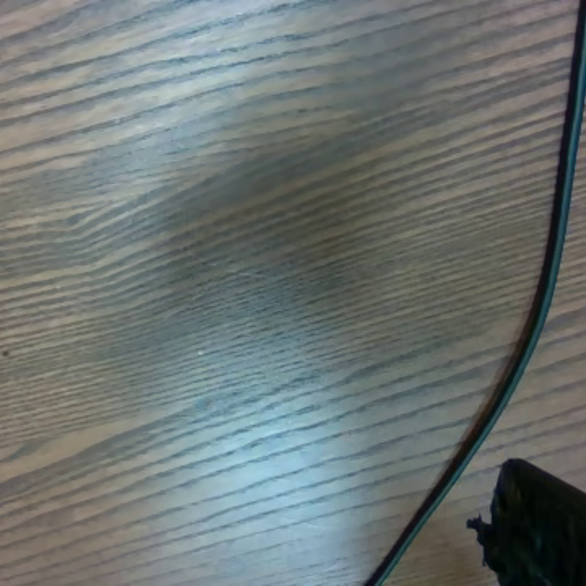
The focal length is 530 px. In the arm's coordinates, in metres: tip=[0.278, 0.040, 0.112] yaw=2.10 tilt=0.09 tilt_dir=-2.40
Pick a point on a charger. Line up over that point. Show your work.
Charger: pixel (559, 212)
Spot straight below the gripper: (246, 274)
Gap right in the picture ≈ 0.117 m
Gap up in the picture ≈ 0.028 m
Picture right, in the arm's axes = (cos(yaw), sin(yaw)) = (cos(2.10), sin(2.10)) = (-0.505, 0.863)
Picture up, in the arm's axes = (-sin(yaw), cos(yaw)) = (-0.863, -0.505)
Move = gap right × picture right + gap up × picture up = 0.117 × (-0.505, 0.863) + 0.028 × (-0.863, -0.505) = (-0.083, 0.087) m
Goal = tip + move = (0.278, 0.040) + (-0.083, 0.087) = (0.195, 0.127) m
Distance to move = √((-0.083)² + 0.087²) = 0.120 m
Lined up already (within 0.02 m)? 0.120 ≥ 0.02, so no
